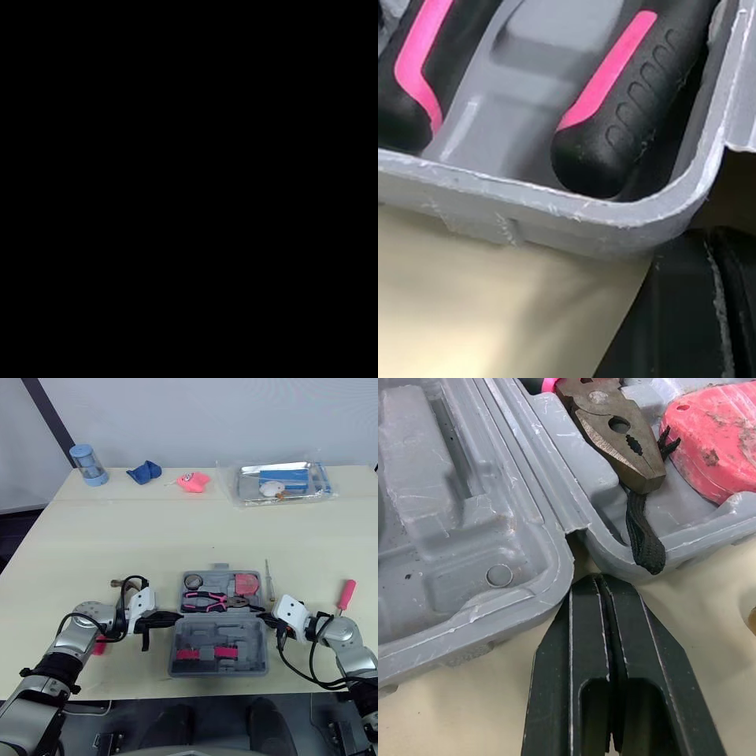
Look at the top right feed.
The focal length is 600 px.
Looking through the camera, the pink-handled pliers at [648, 55] is about 0.092 m away.
The depth of the point at [522, 195] is 0.080 m.
The point at [509, 154] is at a depth of 0.106 m.
The estimated distance from the point at [522, 195] to the pink-handled pliers at [648, 55] is 0.031 m.
Of the point at [535, 20] and the point at [599, 82], the lower depth value goes to the point at [599, 82].
In camera coordinates, the point at [522, 295] has a depth of 0.100 m.
The estimated depth of the point at [532, 108] from the camera is 0.110 m.
